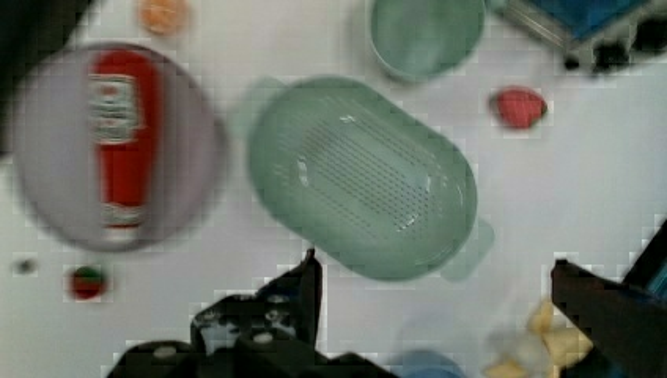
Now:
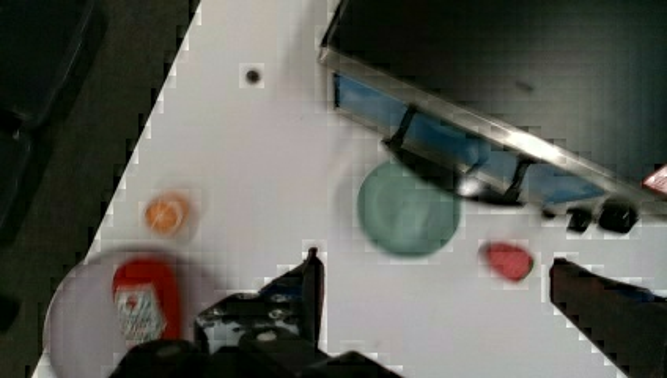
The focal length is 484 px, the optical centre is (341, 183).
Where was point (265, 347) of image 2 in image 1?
on the gripper
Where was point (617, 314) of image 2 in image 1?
on the gripper
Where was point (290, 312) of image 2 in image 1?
on the gripper
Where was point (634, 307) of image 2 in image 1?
on the gripper
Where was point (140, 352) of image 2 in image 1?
on the gripper
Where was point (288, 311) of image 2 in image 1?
on the gripper
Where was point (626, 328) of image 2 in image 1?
on the gripper
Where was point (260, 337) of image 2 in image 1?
on the gripper
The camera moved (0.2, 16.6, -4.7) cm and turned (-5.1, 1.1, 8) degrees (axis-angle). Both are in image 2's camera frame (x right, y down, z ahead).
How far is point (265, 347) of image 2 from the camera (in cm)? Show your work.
In image 1: it moves with the camera, so can't triangulate
Depth by eye ≈ 9.8 cm
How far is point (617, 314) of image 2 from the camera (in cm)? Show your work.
In image 1: it moves with the camera, so can't triangulate
Depth by eye ≈ 13.3 cm
